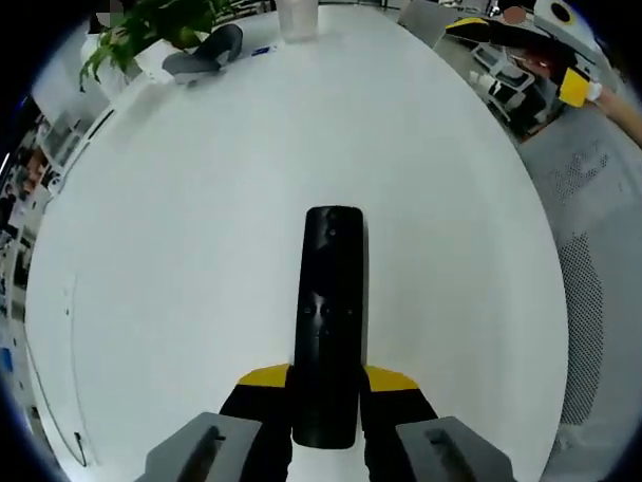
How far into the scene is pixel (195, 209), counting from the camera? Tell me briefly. Somewhere near 169 mm.
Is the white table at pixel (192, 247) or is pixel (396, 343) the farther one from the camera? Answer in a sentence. The white table at pixel (192, 247), it's more distant.
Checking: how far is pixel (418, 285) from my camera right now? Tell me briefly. Estimated at 134 mm.
